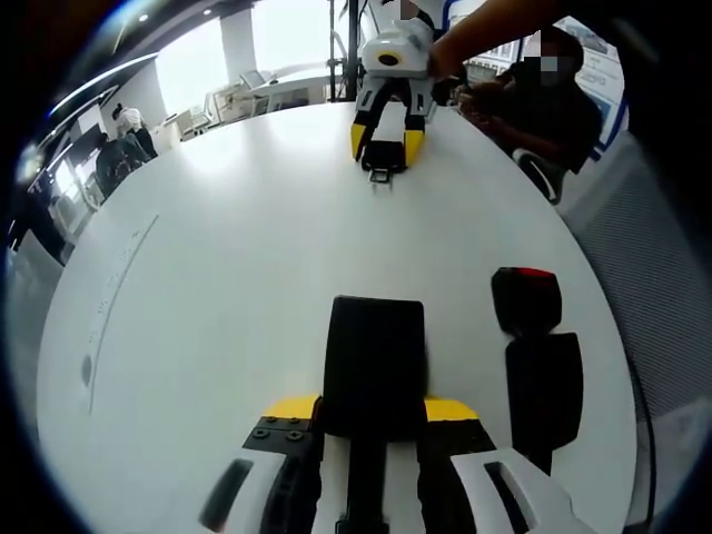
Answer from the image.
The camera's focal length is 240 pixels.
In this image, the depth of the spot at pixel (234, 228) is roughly 21 cm.
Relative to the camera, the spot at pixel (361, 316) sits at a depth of 12 cm.
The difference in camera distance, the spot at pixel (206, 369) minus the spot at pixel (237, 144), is -22 cm.
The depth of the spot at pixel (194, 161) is 34 cm.
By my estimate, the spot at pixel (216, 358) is 13 cm from the camera.
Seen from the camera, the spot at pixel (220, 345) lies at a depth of 14 cm.
